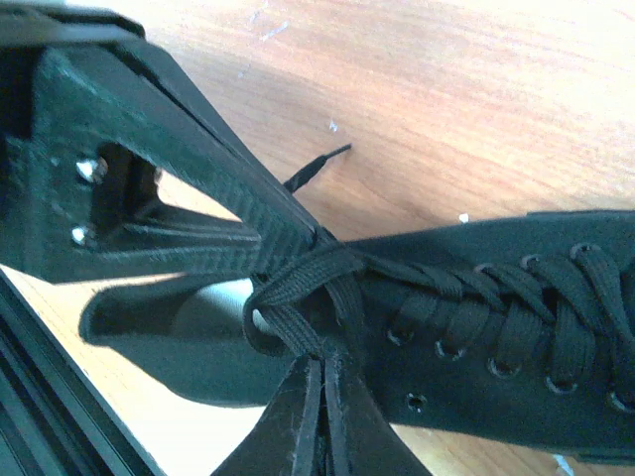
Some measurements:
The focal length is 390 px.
Of the spot at [39, 358] and the spot at [510, 245], which has the smaller depth? Answer in a sentence.
That's the spot at [510, 245].
Could you estimate how far the spot at [532, 338] is from the camera? In centimeters, please. Tell me briefly.
About 12 cm from the camera.
Could you estimate how far the spot at [534, 368] is from the camera? In centimeters, please. Answer in a sentence.
It's about 12 cm away.
How far from the spot at [532, 338] is the spot at [534, 368]? In centimeters, please. Answer in a sentence.
They're about 1 cm apart.
How far off is the spot at [442, 280] from whoever took this picture? In centimeters, please. Tell me briefly.
About 13 cm from the camera.
camera to the spot at [99, 380] distance pls
In centimeters, please. Answer in a sentence.
That's 22 cm.
Quick one: depth of the spot at [518, 114]? In centimeters, please. Answer in a sentence.
It's about 20 cm away.
Determine the distance from the spot at [518, 114] to the spot at [99, 380]. In centimeters, please. Tell me briefly.
About 27 cm.
